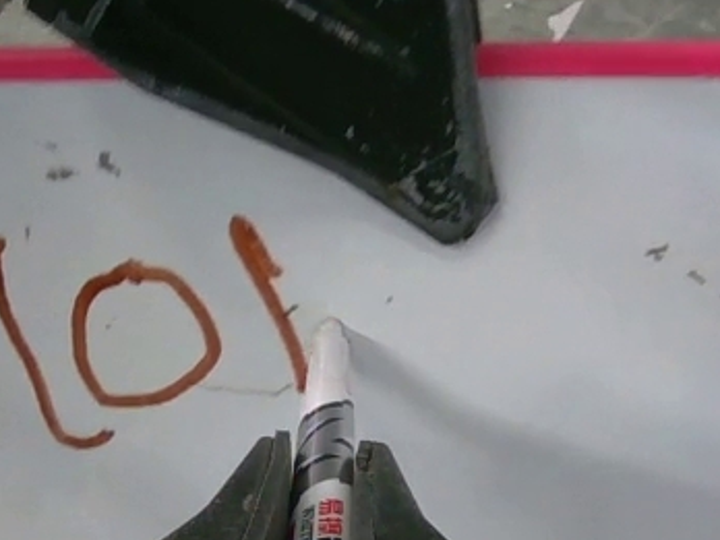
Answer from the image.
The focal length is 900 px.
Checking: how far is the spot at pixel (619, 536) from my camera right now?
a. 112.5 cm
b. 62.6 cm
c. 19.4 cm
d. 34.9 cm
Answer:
c.
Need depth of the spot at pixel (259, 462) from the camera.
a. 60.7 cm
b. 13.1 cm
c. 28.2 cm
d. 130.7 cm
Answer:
b.
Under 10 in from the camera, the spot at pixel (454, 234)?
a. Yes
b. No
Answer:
a.
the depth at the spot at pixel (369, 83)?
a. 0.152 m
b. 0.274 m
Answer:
a.
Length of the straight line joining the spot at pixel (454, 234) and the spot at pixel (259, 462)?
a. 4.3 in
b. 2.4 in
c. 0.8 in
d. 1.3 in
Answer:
b.
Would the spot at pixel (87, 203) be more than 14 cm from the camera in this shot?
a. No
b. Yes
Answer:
b.
